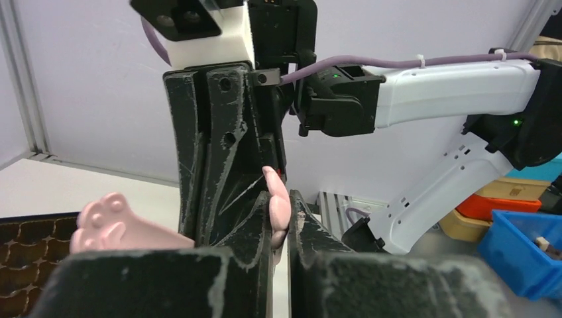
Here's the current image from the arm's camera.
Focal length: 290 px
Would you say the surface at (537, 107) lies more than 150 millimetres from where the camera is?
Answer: Yes.
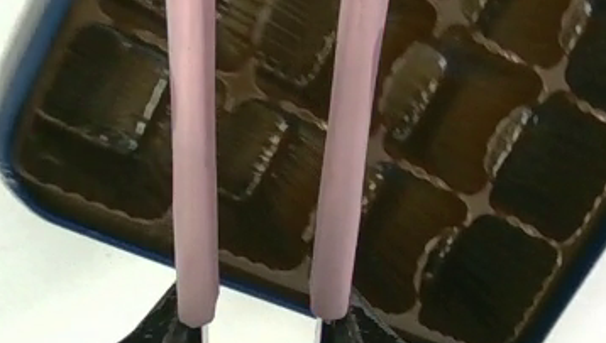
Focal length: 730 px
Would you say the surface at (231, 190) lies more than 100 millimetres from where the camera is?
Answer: Yes.
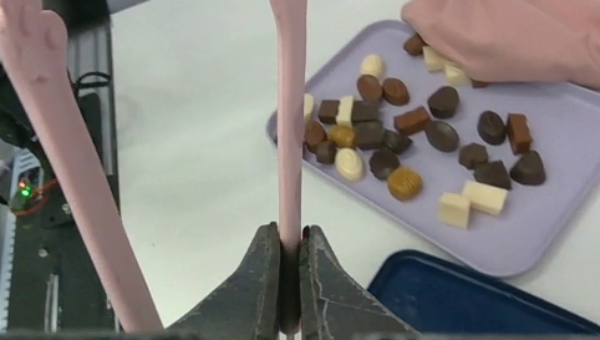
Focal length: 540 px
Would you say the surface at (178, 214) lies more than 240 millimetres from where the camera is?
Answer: Yes.
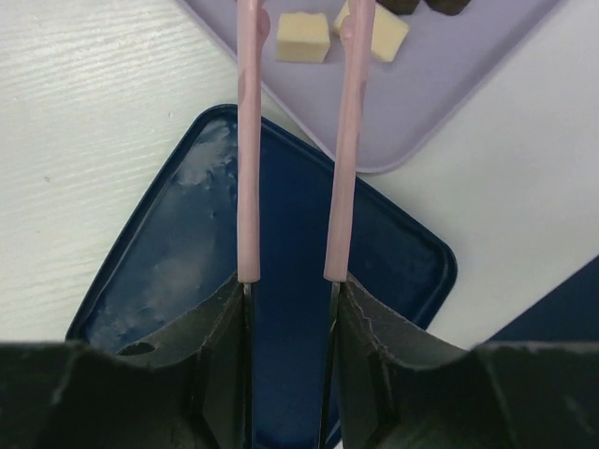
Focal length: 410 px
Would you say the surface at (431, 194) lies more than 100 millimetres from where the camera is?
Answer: Yes.
